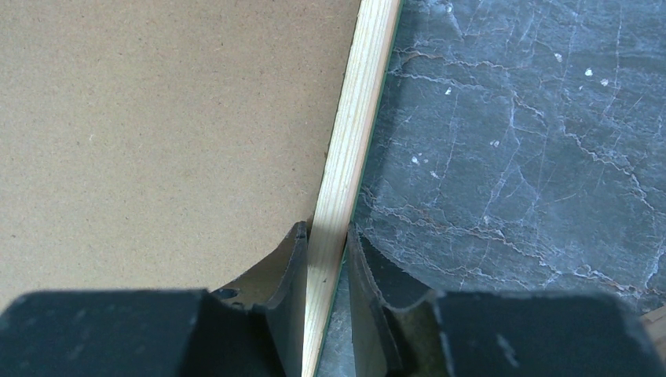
Measured sideways from the fingers, the position of the hardboard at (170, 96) is 7.6 cm to the left.
The forward distance from the fingertips along the gripper's pointing direction to the hardboard is 5.5 cm.
